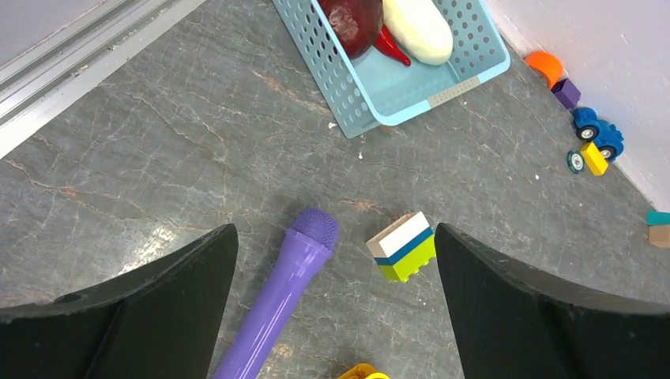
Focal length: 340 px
sideways offset the red chili vs gripper
(1) left: 0.058 m (2) right: 0.058 m
=> (2) right: 0.058 m
What is the depth gap between the gripper fingertips and the red chili, along the approach direction only?
(1) 0.317 m (2) 0.166 m (3) 0.604 m
=> (1) 0.317 m
